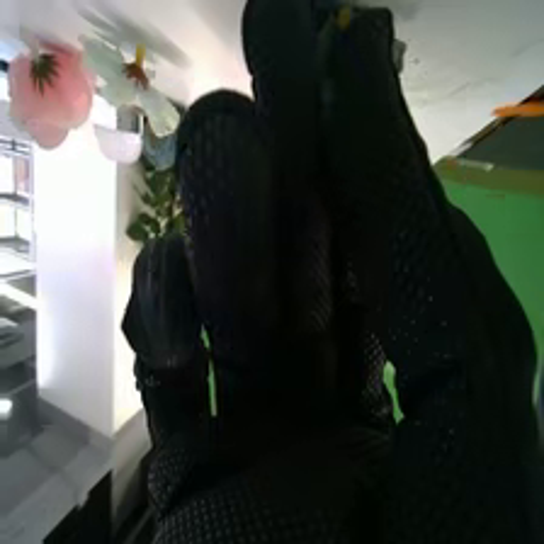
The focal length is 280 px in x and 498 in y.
pixel (125, 435)-the pink flower at (52, 95) closer to camera = pink flower at (52, 95)
pixel (42, 212)-pixel (47, 520) closer to camera = pixel (47, 520)
pixel (91, 302) depth estimate (m) = 2.77
point-to-point distance pixel (91, 302)–the pink flower at (52, 95) (m) = 3.14
camera range to pixel (37, 207) (m) = 2.80
pixel (54, 210) camera range (m) = 2.76
measured depth of pixel (112, 178) (m) = 2.60
